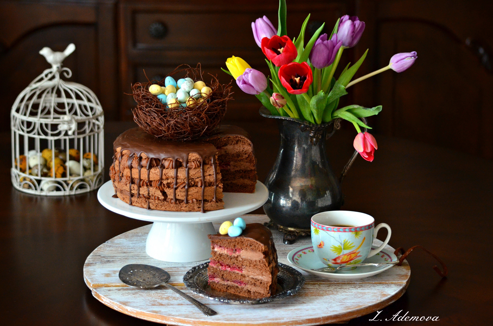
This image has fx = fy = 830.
Planning a pinch grasp on the metal vase @ (301, 175): how wide is it? Measure in cm.
Answer:
10.9
Report the longest visible dimension of the metal vase @ (301, 175). Measure in cm.
Answer:
18.0
How long is it, the silver serving plate @ (205, 291)? Measure in cm.
Answer:
15.1
How long would the saucer @ (358, 273) be if I held it up to a ruler? Measure in cm.
Answer:
14.6
Let me know the depth of the metal vase @ (301, 175). Measure in cm.
Answer:
123.3
Longest visible extent of the chocolate cake @ (182, 170)? Measure in cm.
Answer:
20.5
